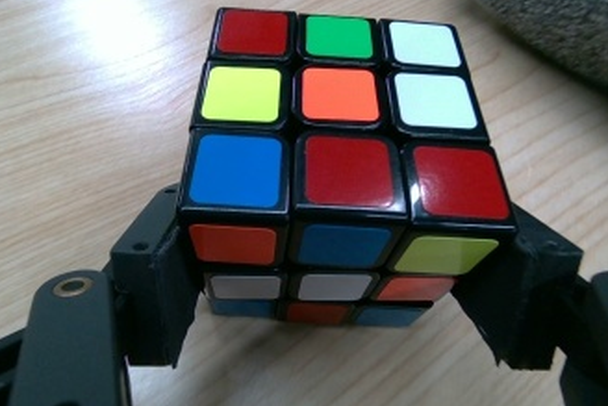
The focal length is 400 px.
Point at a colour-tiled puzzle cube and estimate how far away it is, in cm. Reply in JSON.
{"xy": [345, 206], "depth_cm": 6.3}
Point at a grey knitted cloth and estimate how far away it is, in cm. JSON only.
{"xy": [597, 23], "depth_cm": 14.8}
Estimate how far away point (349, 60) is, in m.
0.082
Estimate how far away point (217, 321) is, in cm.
11.1
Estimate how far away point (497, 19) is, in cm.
18.9
